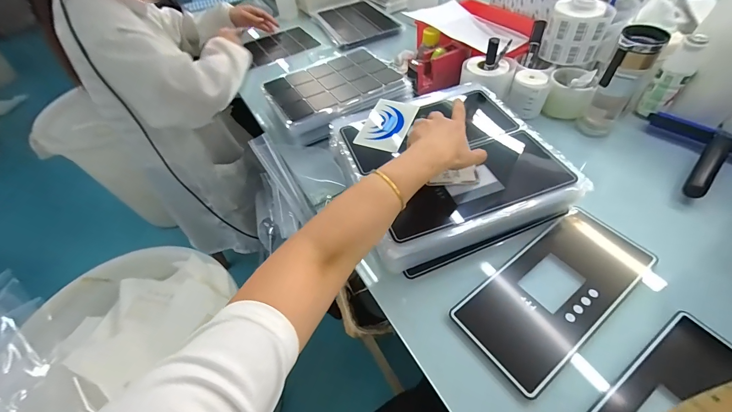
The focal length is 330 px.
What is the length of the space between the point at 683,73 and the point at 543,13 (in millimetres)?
318

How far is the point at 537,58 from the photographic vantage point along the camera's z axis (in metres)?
0.704

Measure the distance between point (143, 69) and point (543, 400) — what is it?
0.880 m

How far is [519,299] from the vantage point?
1.452 feet

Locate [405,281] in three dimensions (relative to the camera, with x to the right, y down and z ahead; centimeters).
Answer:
(5.7, 10.9, 46.7)

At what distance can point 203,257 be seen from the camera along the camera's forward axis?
2.698ft

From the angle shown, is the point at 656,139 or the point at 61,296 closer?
the point at 656,139

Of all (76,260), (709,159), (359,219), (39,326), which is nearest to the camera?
(359,219)

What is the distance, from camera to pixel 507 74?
0.664 meters

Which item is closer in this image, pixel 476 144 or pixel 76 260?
pixel 476 144

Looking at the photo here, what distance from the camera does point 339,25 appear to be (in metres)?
1.126

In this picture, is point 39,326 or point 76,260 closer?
point 39,326

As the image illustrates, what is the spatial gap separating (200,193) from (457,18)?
866mm

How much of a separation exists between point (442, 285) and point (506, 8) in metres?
0.768

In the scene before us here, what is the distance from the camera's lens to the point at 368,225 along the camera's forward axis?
13.67 inches

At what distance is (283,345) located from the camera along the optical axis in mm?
231

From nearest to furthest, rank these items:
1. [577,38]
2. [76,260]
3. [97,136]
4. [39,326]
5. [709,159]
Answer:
[709,159]
[577,38]
[39,326]
[97,136]
[76,260]

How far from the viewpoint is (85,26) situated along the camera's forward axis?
65.9cm

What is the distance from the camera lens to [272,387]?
8.78 inches

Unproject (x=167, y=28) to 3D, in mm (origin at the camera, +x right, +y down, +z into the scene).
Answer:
(-630, -563, 1032)

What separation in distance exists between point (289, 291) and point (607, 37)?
0.763m

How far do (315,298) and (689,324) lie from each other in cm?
46.5

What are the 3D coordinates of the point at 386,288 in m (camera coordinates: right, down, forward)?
(0.030, 0.118, 0.463)
